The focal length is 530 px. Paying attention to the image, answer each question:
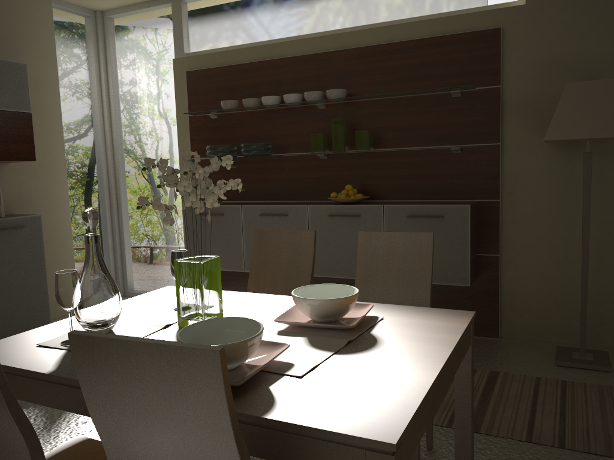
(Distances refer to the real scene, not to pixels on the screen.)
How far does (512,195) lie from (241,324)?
291cm

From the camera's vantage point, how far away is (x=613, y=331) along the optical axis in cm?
367

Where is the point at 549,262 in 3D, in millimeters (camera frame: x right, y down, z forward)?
(1734, 234, 3801)

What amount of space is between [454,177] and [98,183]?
3633 millimetres

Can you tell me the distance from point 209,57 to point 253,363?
3982mm

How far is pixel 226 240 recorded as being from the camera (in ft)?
14.9

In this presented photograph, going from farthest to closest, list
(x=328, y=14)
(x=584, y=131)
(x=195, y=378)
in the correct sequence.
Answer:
(x=328, y=14)
(x=584, y=131)
(x=195, y=378)

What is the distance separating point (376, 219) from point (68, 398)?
2793 millimetres

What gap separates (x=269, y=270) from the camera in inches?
107

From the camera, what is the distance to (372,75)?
4.16 m

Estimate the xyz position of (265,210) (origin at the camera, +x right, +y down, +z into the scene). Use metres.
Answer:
(-0.33, -0.16, 4.33)

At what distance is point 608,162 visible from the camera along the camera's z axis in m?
3.57

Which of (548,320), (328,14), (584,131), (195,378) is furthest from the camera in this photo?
(328,14)

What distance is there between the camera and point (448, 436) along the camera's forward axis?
259 cm

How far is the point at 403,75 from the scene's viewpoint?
13.3 ft

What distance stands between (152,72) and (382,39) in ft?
7.98

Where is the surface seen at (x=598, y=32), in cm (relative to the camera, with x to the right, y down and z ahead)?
(192, -130, 350)

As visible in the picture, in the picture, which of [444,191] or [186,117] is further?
[186,117]

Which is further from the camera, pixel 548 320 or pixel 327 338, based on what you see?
pixel 548 320

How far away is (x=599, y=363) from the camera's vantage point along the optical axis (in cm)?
335

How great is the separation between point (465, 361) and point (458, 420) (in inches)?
9.0

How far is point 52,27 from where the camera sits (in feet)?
16.0

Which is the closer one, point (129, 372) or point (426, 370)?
point (129, 372)
